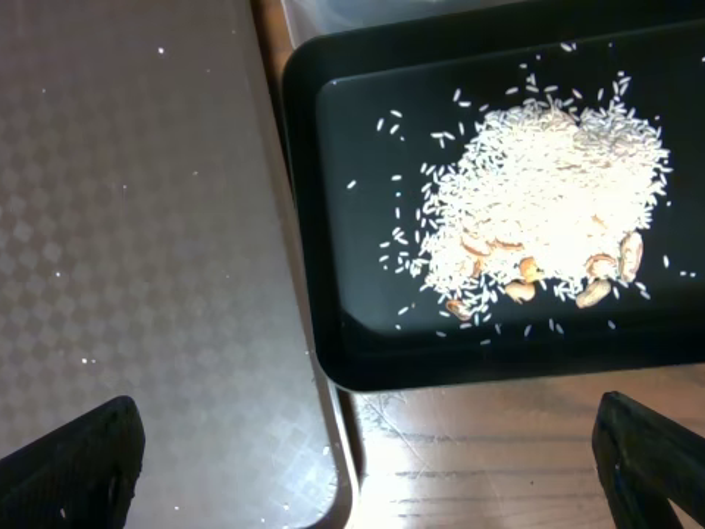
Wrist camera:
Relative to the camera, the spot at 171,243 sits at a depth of 29.9 centimeters.
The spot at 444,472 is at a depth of 29.1 centimeters.
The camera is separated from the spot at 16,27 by 30.2 centimeters.
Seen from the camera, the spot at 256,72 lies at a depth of 28.4 centimeters.
